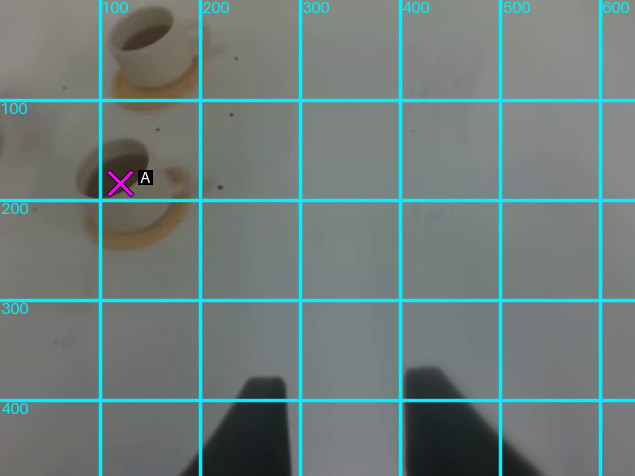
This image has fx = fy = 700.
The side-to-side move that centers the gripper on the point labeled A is 136 millimeters to the left.
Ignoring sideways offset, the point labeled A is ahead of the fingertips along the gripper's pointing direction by 373 millimeters.
